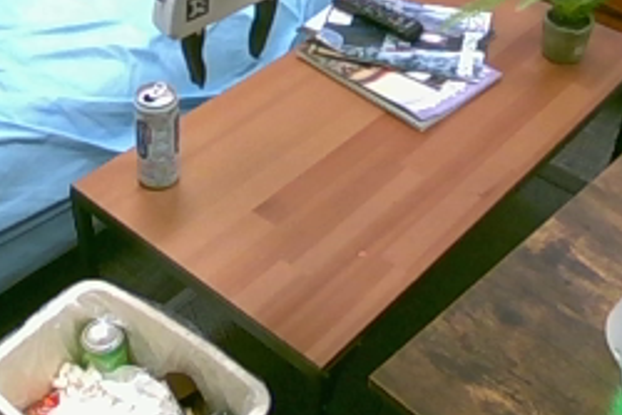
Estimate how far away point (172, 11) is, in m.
1.050
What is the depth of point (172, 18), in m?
1.056
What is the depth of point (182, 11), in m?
1.060
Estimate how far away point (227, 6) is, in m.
1.107
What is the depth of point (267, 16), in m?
1.180
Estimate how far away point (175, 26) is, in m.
1.064
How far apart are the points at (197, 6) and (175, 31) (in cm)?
3.6
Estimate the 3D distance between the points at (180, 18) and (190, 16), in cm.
1.4
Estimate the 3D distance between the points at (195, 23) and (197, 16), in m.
0.009
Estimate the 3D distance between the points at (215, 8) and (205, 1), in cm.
2.2
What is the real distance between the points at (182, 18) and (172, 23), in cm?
1.3
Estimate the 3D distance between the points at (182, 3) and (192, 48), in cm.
8.6
